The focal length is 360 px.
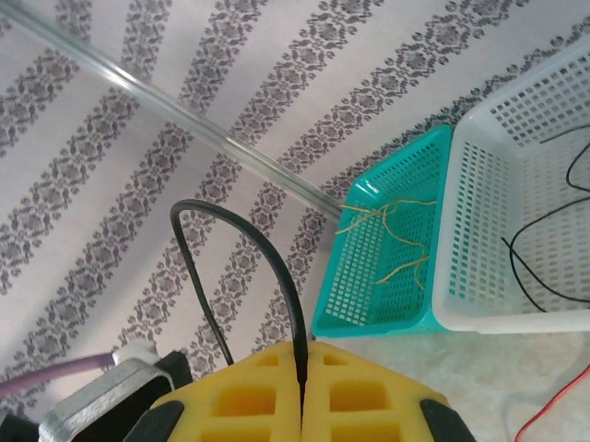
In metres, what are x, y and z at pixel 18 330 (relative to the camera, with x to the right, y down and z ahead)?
(-0.475, 0.181, 0.617)

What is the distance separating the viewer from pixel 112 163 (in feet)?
2.479

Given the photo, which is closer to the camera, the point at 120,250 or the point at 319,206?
the point at 120,250

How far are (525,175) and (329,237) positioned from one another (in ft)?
1.744

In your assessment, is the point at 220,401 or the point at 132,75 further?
the point at 132,75

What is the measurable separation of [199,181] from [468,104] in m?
0.574

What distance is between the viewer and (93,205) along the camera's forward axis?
0.720m

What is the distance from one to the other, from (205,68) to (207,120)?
0.491ft

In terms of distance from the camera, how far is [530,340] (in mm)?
414

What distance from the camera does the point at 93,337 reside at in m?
0.667

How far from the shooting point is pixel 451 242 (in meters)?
0.460

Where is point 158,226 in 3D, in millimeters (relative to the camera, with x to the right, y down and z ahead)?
(-292, 4, 772)

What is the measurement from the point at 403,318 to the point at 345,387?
0.570 metres

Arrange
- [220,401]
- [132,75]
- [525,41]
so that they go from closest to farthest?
[220,401] → [525,41] → [132,75]

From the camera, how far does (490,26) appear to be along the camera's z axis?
0.486 m

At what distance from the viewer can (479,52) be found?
1.704ft

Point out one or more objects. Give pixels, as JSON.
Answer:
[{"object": "black cable", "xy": [277, 267]}]

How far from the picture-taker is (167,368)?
15.2 centimetres
